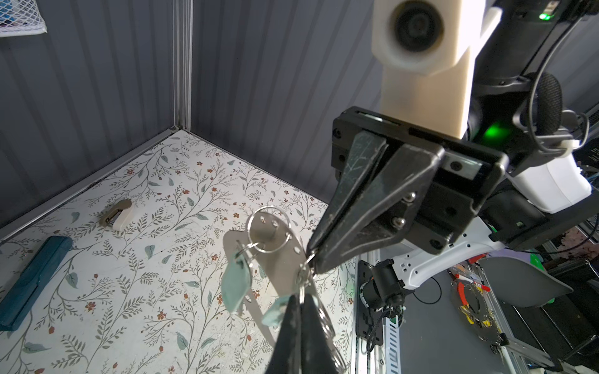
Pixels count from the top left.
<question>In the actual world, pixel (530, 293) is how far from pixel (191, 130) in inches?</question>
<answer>58.6 inches</answer>
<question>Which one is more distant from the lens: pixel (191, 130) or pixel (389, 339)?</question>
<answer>pixel (191, 130)</answer>
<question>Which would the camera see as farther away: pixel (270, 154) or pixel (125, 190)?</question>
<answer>pixel (270, 154)</answer>
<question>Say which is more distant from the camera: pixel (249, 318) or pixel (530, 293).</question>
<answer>pixel (530, 293)</answer>
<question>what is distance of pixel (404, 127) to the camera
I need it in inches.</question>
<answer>5.1 inches</answer>
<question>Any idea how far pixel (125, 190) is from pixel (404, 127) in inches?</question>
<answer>25.2 inches</answer>
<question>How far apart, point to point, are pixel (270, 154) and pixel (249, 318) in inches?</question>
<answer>19.6 inches</answer>
